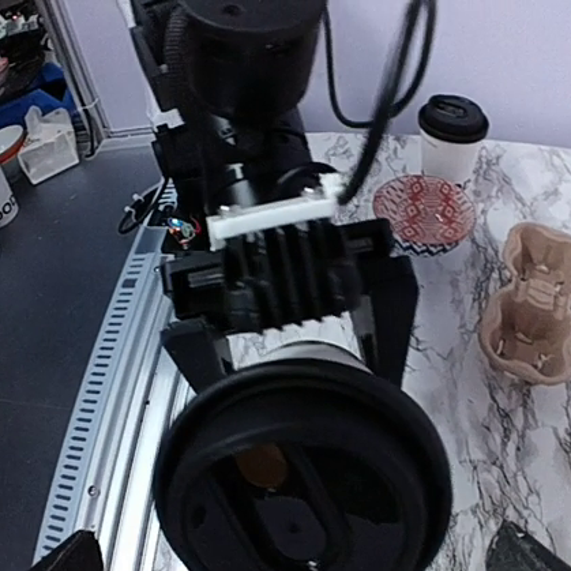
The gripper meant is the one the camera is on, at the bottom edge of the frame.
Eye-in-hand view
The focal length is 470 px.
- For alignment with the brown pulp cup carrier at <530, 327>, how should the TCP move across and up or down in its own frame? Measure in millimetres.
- Right by 250 mm, down by 112 mm.
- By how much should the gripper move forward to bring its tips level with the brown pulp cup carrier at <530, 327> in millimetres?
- 340 mm.
